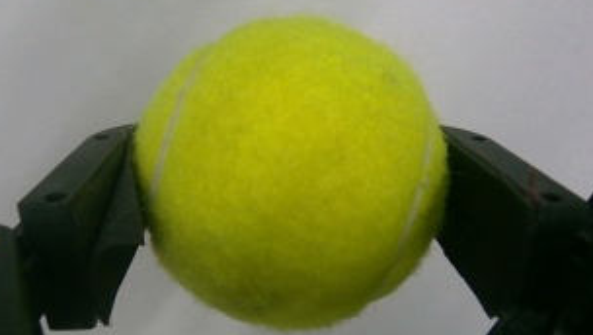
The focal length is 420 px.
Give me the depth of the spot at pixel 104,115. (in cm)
17.0 cm

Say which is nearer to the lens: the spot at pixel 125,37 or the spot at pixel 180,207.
the spot at pixel 180,207

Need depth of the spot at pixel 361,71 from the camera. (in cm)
7.8 cm

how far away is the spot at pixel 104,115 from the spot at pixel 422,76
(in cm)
13.8 cm

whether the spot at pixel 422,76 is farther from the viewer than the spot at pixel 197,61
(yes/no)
yes

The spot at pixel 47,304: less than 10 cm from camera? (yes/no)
yes

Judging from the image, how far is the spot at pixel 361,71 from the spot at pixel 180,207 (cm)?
4.1 cm

